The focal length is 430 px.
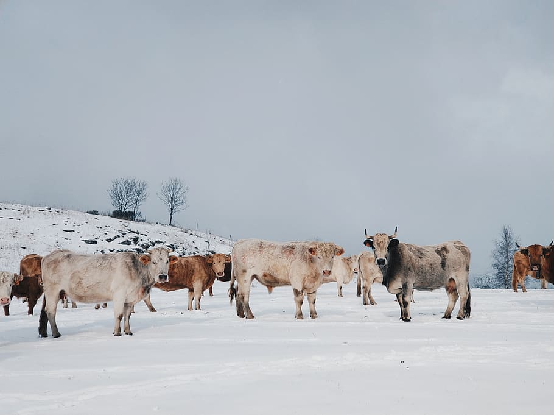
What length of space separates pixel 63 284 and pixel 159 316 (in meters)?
3.48

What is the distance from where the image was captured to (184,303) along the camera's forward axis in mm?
16625

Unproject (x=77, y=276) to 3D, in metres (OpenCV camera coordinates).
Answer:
(-4.28, 1.49, 9.33)

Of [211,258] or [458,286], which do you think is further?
[211,258]

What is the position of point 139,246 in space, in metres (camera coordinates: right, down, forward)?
(-12.54, 3.54, 39.56)

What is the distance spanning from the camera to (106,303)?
52.3 feet

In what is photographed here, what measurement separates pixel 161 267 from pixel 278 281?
126 inches

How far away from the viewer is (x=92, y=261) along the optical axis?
31.4ft

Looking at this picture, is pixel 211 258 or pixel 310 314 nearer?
pixel 310 314

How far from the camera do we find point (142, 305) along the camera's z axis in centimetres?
1591

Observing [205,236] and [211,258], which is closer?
[211,258]

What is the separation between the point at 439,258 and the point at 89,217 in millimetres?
40905

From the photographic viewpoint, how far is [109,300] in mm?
9453

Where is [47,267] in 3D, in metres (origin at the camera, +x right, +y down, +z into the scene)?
(-5.00, 1.30, 9.46)

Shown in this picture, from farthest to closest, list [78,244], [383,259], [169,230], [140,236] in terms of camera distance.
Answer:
[169,230] → [140,236] → [78,244] → [383,259]

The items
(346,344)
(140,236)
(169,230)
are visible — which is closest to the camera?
(346,344)

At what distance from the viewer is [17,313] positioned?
1416 centimetres

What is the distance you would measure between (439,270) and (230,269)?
38.7ft

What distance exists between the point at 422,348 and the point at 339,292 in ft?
41.8

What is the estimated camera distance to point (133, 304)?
9.65 m

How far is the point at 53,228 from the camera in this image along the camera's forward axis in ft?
126

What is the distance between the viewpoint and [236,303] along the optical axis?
1180cm

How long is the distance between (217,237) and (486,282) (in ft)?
112
